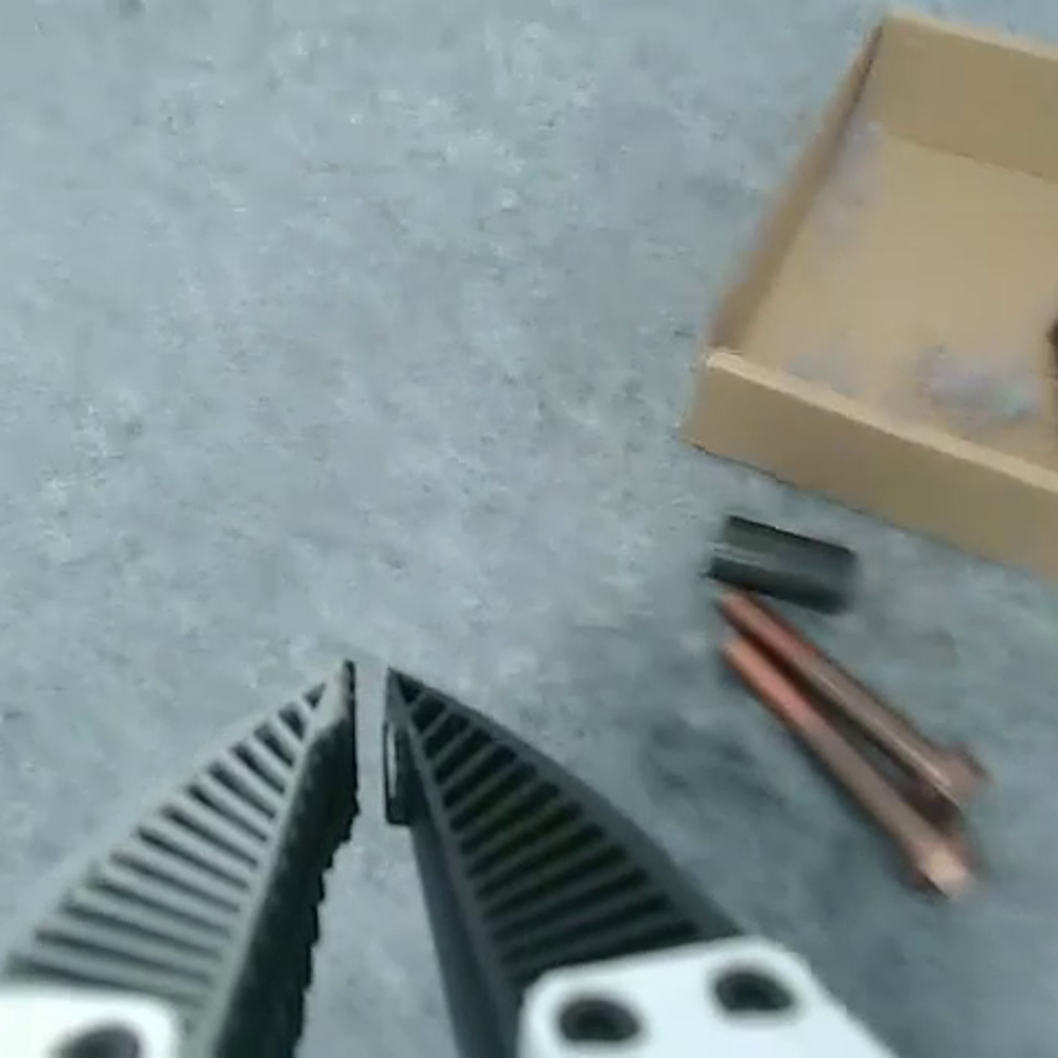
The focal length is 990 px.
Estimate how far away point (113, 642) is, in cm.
26.1
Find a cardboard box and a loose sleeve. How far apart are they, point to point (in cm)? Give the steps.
Cardboard box: pixel (900, 474), depth ~ 23.6 cm
Loose sleeve: pixel (783, 565), depth ~ 24.0 cm
Gap across the image ~ 3.4 cm
Depth gap = 24.0 - 23.6 = 0.4 cm
Total distance = sqrt(gap across the image**2 + depth gap**2) = sqrt(3.4**2 + 0.4**2) = 3.4 cm
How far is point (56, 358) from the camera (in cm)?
30.3
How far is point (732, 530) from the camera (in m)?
0.247
